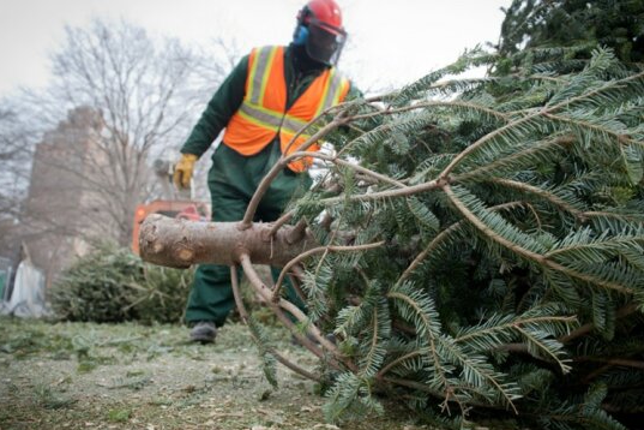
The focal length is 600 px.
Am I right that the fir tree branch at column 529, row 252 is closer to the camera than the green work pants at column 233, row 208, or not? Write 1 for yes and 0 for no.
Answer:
1
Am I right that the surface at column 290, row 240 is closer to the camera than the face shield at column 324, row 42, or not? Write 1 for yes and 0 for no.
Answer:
1
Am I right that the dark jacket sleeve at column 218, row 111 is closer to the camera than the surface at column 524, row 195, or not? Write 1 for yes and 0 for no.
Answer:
0
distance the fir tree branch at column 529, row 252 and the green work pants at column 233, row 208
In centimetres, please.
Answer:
About 182.6 centimetres
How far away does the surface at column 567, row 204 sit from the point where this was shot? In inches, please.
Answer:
About 55.0 inches
